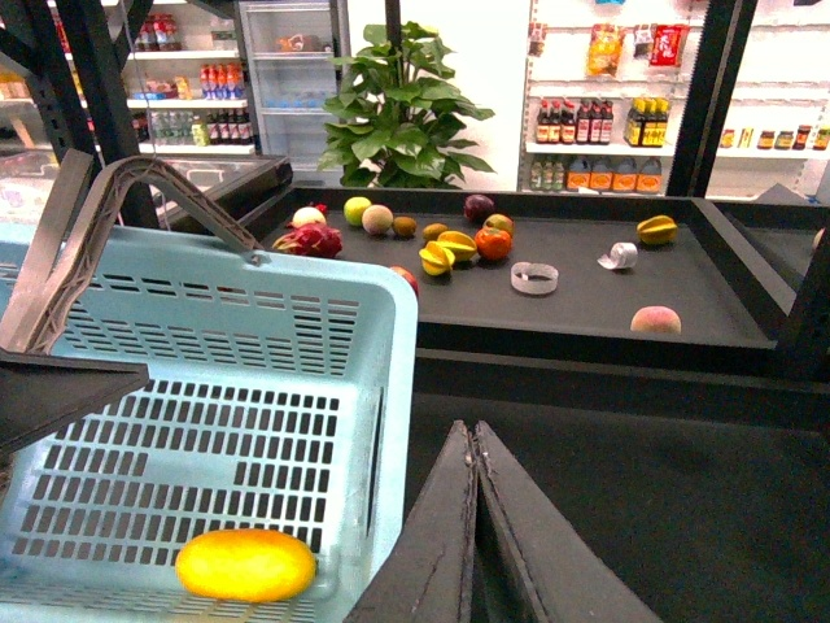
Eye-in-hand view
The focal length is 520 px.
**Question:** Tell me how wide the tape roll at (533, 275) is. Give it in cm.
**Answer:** about 10.0 cm

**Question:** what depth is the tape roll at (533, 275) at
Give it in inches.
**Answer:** about 43.5 in

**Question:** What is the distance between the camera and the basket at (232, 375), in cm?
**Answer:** about 54.9 cm

